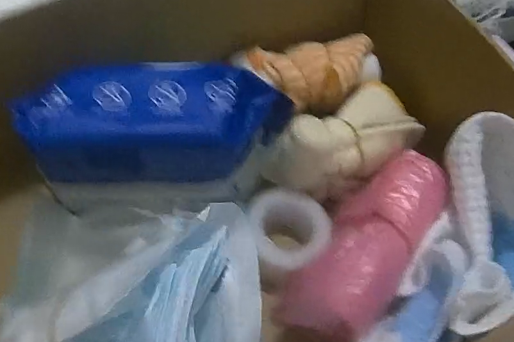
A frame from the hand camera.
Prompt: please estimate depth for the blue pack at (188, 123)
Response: The z-distance from the camera to the blue pack at (188, 123) is 20.3 centimetres.

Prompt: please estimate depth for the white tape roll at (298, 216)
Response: The z-distance from the camera to the white tape roll at (298, 216) is 24.7 centimetres.

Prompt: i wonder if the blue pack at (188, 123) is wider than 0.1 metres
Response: nope

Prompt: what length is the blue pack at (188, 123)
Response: The span of the blue pack at (188, 123) along its longest direction is 12.6 centimetres.

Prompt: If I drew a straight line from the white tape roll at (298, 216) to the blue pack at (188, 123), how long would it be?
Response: Straight-line distance, the white tape roll at (298, 216) to the blue pack at (188, 123): 8.2 centimetres.

